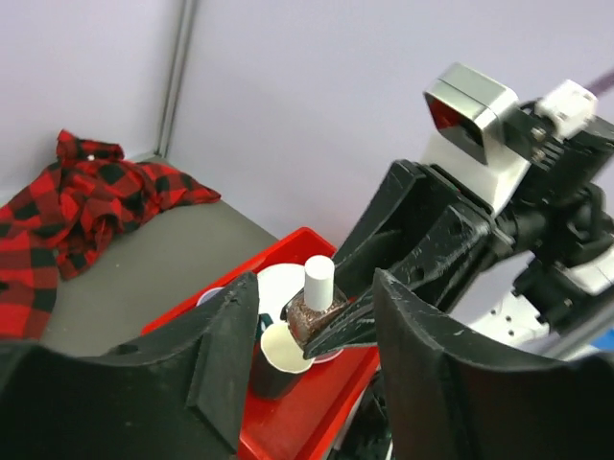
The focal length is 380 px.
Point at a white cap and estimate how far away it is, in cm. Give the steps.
Position in the image: (318, 267)
Edge pixels: (305, 283), (333, 283)
Apparent size = 333 − 305 = 28 px
Actual size ≈ 1.5 cm
Distance from the camera = focal length × actual size ÷ apparent size = 380 × 1.5 ÷ 28 = 20.4 cm
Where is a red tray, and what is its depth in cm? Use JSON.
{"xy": [297, 426], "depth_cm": 57.0}
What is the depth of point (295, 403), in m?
0.597
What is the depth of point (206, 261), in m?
0.756
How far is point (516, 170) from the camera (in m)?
0.201
